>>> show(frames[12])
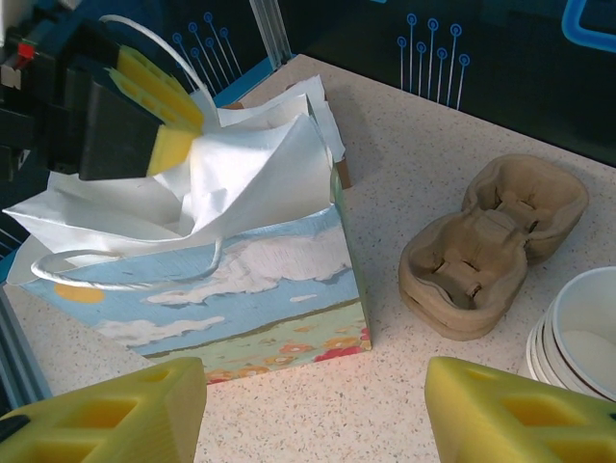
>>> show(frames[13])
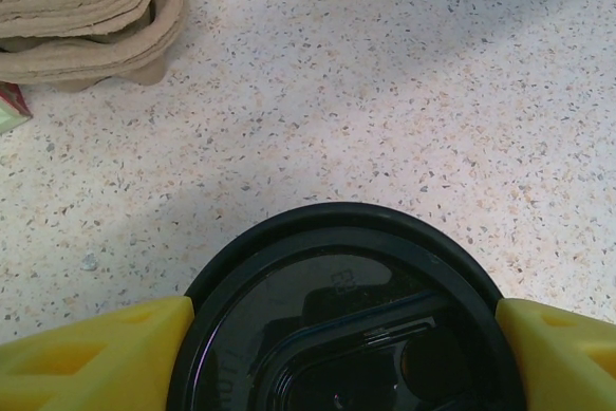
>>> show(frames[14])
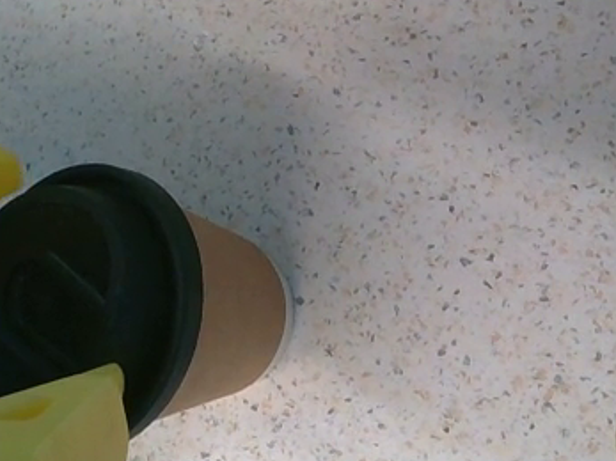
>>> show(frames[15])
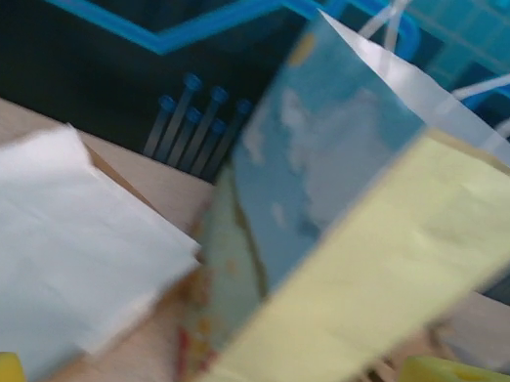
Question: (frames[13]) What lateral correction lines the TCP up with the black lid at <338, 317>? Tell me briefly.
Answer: I'd say 0.1 centimetres left.

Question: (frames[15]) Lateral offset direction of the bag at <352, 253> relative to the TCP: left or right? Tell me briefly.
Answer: I'd say right.

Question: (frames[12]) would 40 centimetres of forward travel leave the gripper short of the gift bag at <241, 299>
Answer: no

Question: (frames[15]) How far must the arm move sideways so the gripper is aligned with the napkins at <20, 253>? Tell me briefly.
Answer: It's 14.9 centimetres left.

